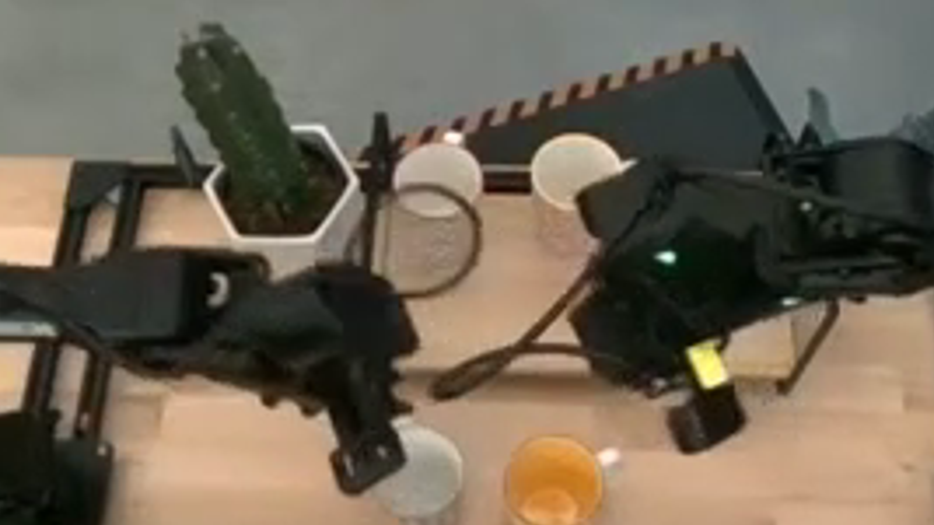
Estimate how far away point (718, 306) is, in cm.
64.7
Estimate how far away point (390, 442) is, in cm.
78.9
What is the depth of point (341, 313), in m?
0.70
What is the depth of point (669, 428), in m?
0.71
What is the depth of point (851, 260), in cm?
55.9
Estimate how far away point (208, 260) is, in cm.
71.9
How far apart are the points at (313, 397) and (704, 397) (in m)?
0.28
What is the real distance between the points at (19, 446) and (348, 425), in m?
0.30
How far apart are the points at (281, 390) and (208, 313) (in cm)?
9.2
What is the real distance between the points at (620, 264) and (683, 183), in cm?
14.1
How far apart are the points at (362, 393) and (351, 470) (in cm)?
6.1
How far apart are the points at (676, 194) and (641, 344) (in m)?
0.12
